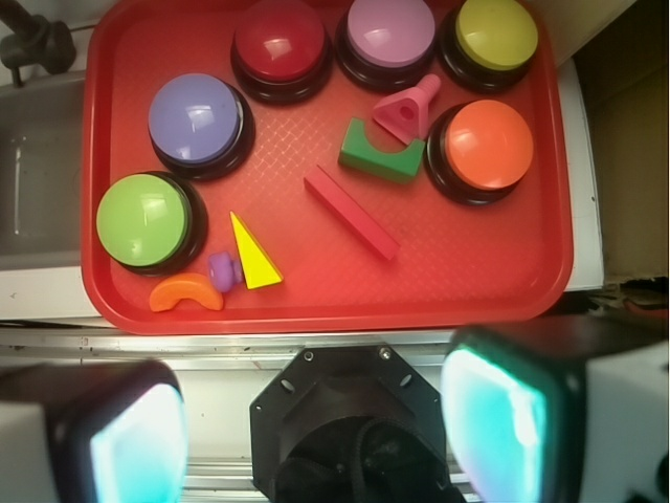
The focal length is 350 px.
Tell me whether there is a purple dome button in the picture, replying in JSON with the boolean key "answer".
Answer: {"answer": true}
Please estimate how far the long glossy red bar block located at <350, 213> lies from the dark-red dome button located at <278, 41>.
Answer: Estimated: 14.3 cm.
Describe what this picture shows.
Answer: A red tray holds six colourful dome buttons with black bases and several small toy-like pieces, with parts of a robot gripper visible at the bottom.
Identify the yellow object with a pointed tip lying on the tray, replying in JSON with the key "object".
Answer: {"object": "triangular block"}
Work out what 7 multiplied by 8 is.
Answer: It's 56.
